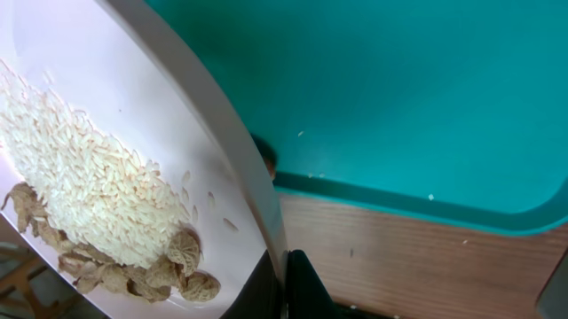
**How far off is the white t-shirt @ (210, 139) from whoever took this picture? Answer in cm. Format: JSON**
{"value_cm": null}

**How far away from the viewer does the teal serving tray @ (400, 105) sit? Answer in cm. Format: JSON**
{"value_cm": 25.7}

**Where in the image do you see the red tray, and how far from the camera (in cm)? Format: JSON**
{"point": null, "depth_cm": null}

